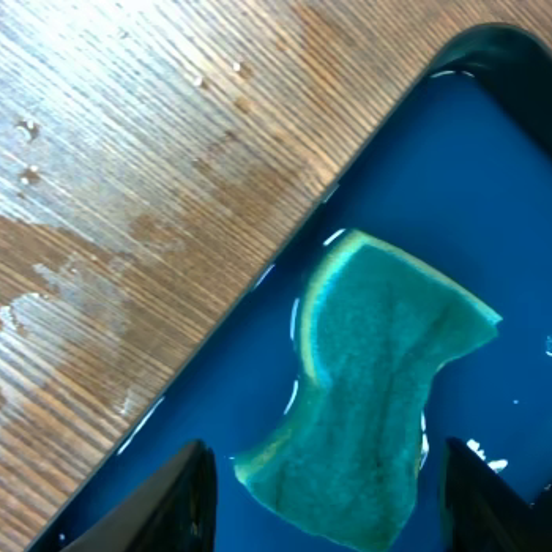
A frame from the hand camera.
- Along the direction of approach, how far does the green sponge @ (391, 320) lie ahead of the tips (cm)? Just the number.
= 9.2
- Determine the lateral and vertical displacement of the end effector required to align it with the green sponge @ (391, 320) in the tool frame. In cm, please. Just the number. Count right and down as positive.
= [2.5, 2.2]
